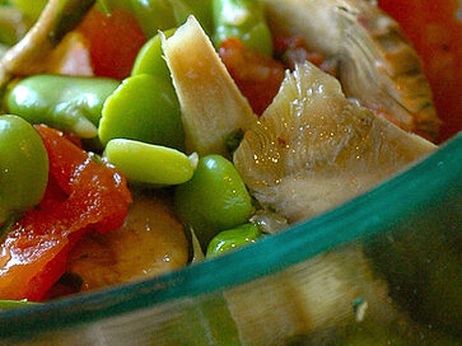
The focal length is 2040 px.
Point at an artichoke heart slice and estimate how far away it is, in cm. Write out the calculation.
Pixel: (320, 148)
Opposite edges: (233, 159), (424, 139)
Span in the image = sqrt((424 - 233)^2 + (159 - 139)^2) = 192 px
Physical span ≈ 2.5 cm
Distance from the camera = focal length * physical span / span in the image = 2040 * 2.5 / 192 = 26.6 cm
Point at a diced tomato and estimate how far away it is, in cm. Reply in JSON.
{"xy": [52, 224], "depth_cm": 27.0}
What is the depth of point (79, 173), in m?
0.27
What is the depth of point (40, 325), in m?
0.23
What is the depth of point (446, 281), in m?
0.24
